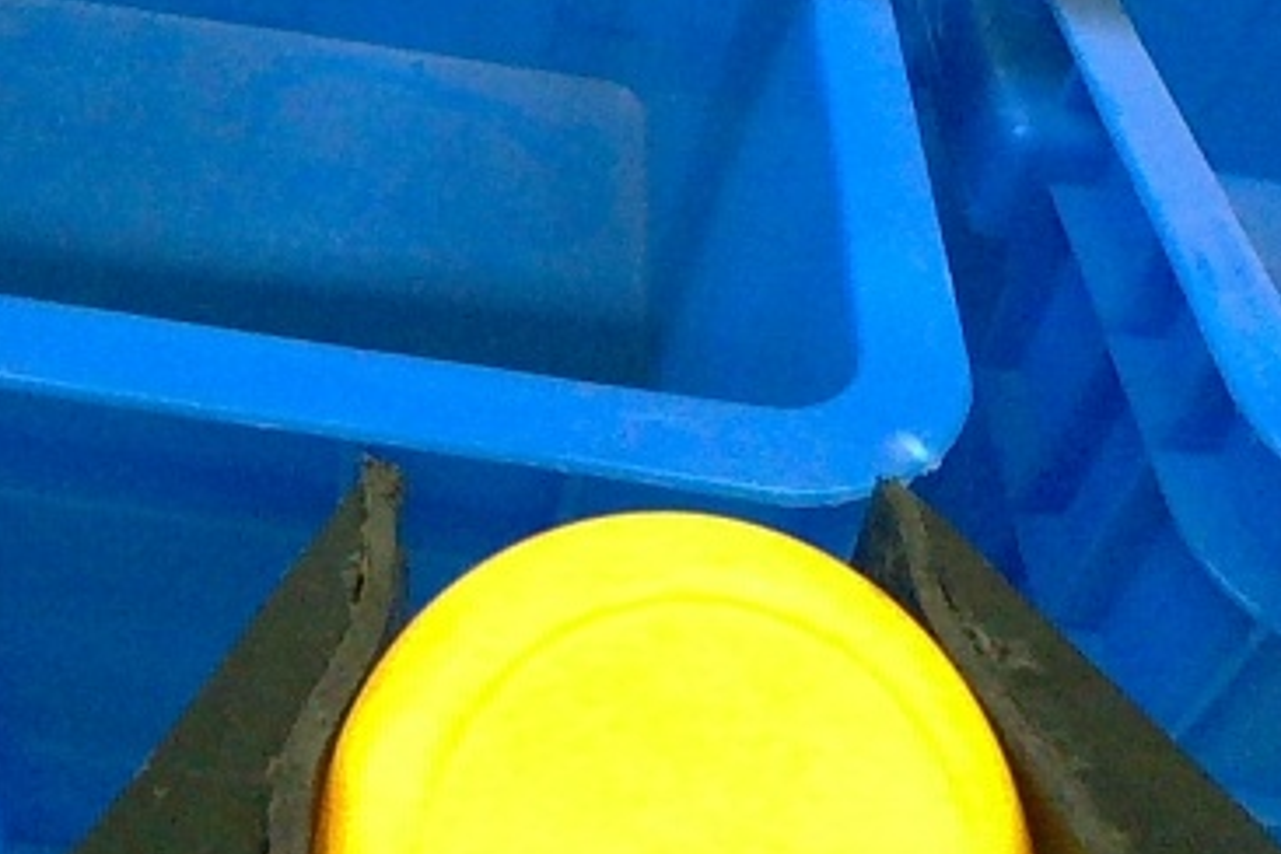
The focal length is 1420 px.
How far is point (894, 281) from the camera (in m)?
0.207
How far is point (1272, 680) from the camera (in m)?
0.205
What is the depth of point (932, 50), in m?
0.347
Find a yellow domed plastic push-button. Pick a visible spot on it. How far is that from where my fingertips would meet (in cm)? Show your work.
Where the fingertips would meet: at (633, 539), depth: about 10.1 cm
Yellow domed plastic push-button: at (663, 775), depth: about 7.0 cm
Ahead = object depth - fingertip depth = 7.0 - 10.1 = -3.1 cm
Right of the fingertips: about -0.1 cm
Down from the fingertips: about 0.5 cm
Total distance = sqrt(ahead^2 + right^2 + down^2) = sqrt((-3.1)^2 + (-0.1)^2 + 0.5^2) = 3.1 cm
